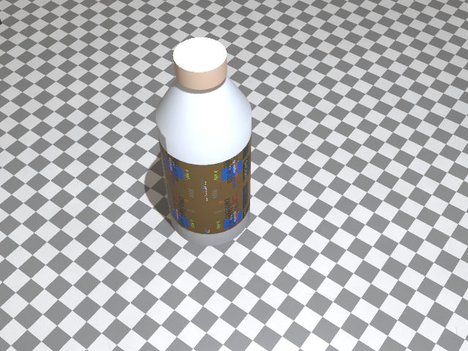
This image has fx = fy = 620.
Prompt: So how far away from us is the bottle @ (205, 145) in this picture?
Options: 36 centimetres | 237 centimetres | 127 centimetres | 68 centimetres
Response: 36 centimetres

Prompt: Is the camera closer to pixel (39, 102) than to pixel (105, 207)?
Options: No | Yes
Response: No

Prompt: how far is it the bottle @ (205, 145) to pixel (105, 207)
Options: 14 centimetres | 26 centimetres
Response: 14 centimetres

